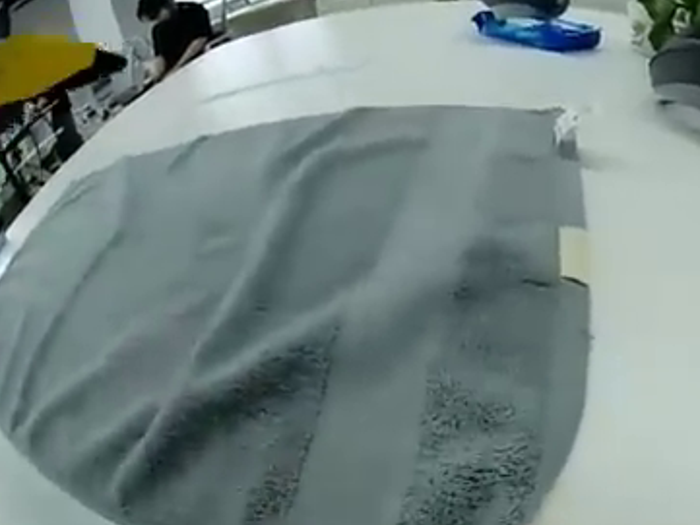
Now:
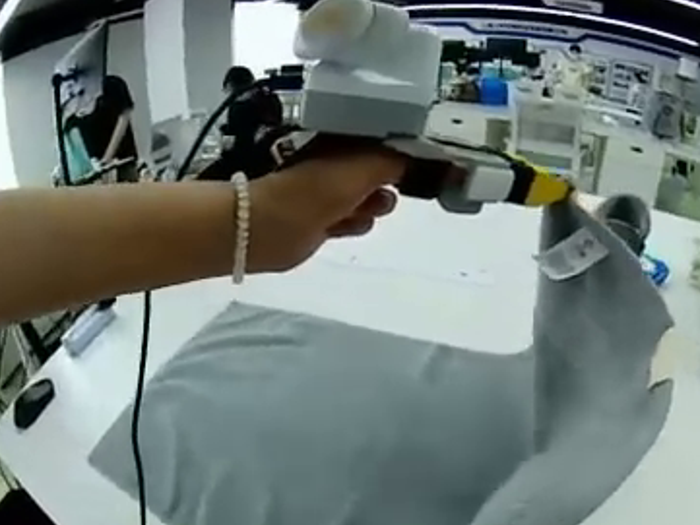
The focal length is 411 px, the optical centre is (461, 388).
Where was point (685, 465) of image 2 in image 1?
[595, 200]
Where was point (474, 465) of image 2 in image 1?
[217, 235]
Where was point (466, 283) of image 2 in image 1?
[316, 71]
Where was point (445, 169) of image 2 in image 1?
out of view
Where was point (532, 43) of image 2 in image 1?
out of view
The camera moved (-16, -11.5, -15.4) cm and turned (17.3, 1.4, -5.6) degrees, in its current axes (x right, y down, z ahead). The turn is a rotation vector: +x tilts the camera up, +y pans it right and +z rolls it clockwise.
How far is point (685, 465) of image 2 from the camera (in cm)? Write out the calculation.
Match in image 1: (595, 200)
Lens distortion: too large to triangulate
Depth ≈ 38.3 cm
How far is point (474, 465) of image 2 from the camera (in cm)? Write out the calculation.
Match in image 1: (217, 235)
Lens distortion: too large to triangulate
Depth ≈ 37.7 cm
